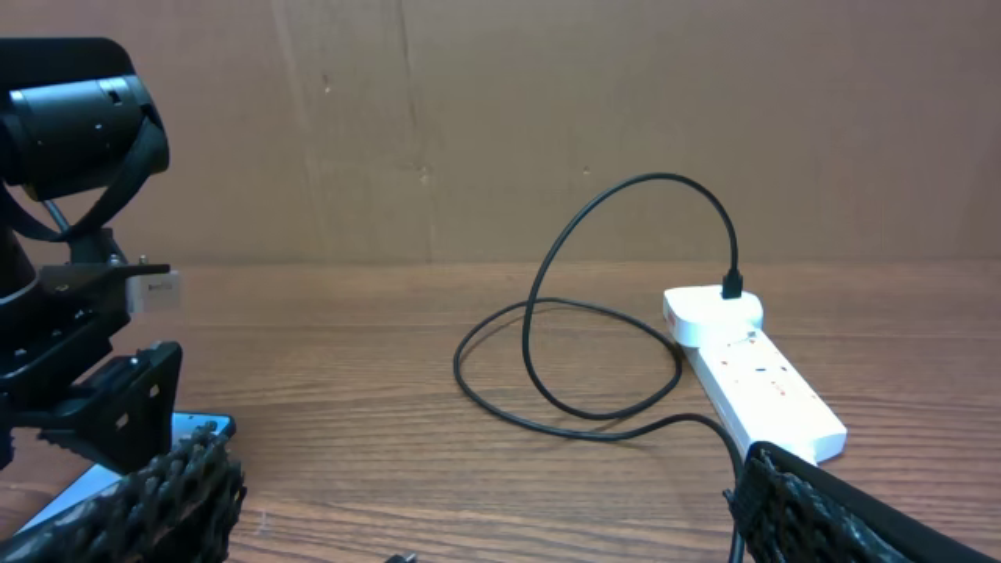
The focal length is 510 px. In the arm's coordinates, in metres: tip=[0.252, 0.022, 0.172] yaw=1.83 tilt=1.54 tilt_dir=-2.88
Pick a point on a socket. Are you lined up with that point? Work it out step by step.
Socket: pixel (756, 372)
Where the gripper would land, going straight down: below the image
Error right in the image ≈ 0.176 m
Error up in the image ≈ 0.228 m
Image right, in the arm's axes = (cos(yaw), sin(yaw)) = (cos(1.83), sin(1.83)) = (-0.256, 0.967)
Image up, in the arm's axes = (-sin(yaw), cos(yaw)) = (-0.967, -0.256)
Move = error right × image right + error up × image up = 0.176 × (-0.256, 0.967) + 0.228 × (-0.967, -0.256) = (-0.266, 0.112) m
Target = tip + move = (0.252, 0.022) + (-0.266, 0.112) = (-0.014, 0.134) m
Length of the move = √((-0.266)² + 0.112²) = 0.289 m
Lined up (within 0.02 m)? 0.289 ≥ 0.02, so no
